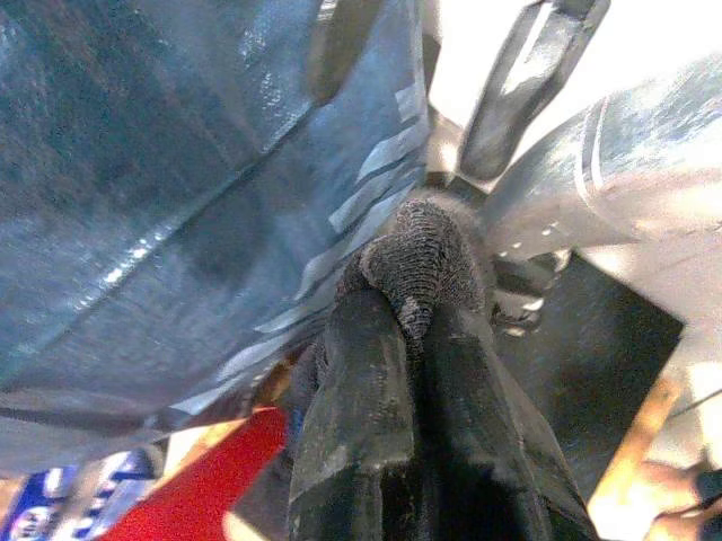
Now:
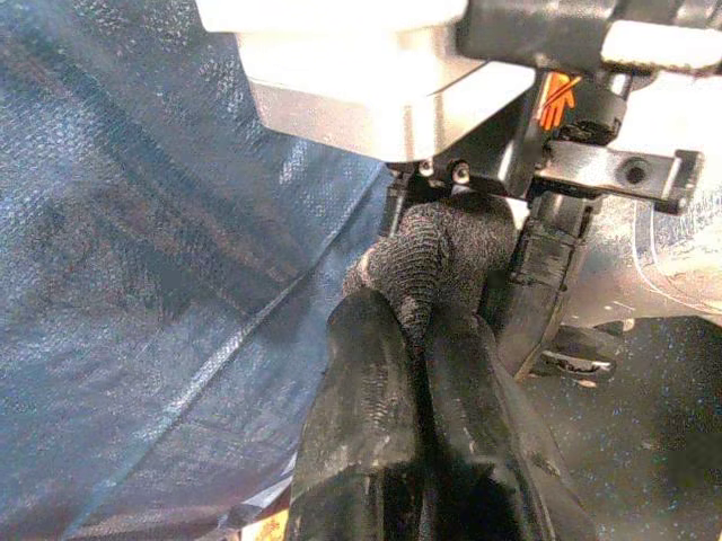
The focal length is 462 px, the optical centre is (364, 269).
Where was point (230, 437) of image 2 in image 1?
[164, 327]
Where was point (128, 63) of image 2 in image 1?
out of view
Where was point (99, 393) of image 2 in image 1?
[24, 245]
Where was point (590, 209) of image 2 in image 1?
moved
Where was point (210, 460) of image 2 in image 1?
[141, 348]
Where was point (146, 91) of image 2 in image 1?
out of view
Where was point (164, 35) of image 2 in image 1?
out of view
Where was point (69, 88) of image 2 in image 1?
out of view
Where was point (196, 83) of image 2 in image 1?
out of view
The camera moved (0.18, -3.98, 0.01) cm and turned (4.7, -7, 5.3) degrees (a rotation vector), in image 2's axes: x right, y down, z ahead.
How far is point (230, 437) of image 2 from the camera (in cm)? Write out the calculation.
In image 1: (164, 327)
Lens distortion: small
With the camera's turn undone = (164, 327) rotated by (-4.7, 7, -5.3) degrees = (233, 378)
Shift in y = 378 - 437 = -59 px
Pixels from centre = 378 - 269 = 109 px
Depth = (focal length * move down - pixels from centre * move ahead) / shift = (462 * (-3.98) - 109 * 0.01) / (-59) = (-1838.76 - 1.09) / (-59) = -1839.85 / (-59) = 31.2 cm
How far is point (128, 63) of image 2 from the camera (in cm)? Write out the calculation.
In image 1: out of view, so can't triangulate
Depth ~ 16.5 cm
